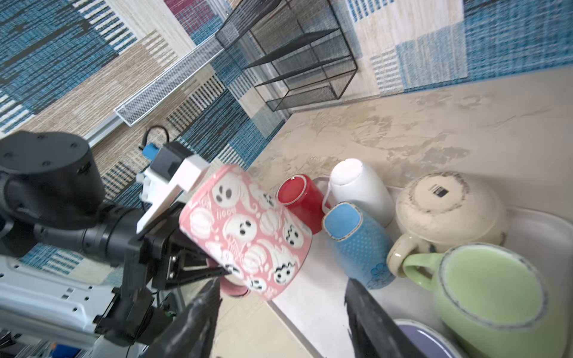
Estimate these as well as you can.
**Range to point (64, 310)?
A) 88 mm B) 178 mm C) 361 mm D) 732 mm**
C

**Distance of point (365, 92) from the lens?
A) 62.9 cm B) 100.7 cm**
A

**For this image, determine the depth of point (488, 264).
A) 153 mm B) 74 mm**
A

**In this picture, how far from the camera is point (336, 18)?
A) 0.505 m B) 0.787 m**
A

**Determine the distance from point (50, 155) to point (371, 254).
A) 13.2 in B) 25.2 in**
A

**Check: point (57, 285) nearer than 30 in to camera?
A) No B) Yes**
B

